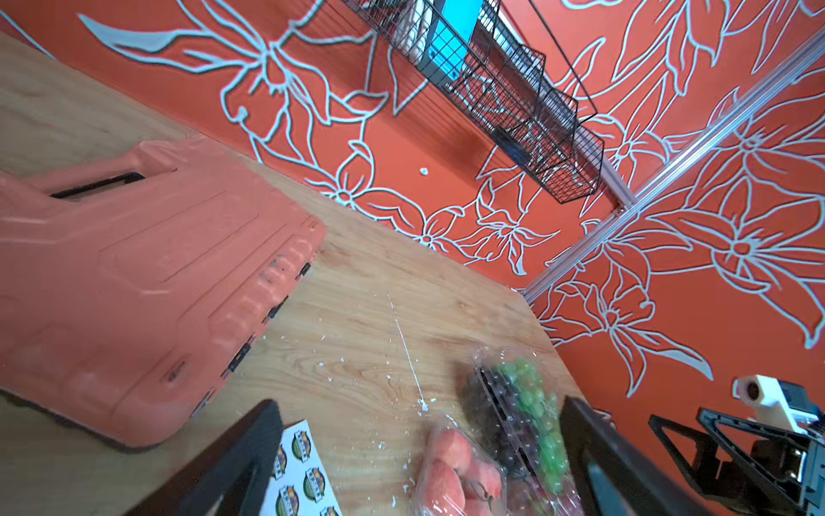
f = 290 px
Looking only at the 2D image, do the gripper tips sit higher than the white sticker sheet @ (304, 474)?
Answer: Yes.
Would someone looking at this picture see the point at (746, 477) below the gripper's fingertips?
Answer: Yes.
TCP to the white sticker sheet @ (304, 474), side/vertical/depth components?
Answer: 3.6 in left, 6.7 in down and 2.7 in forward, relative to the hand.
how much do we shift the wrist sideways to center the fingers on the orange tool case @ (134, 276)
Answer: Approximately 7.6 in left.
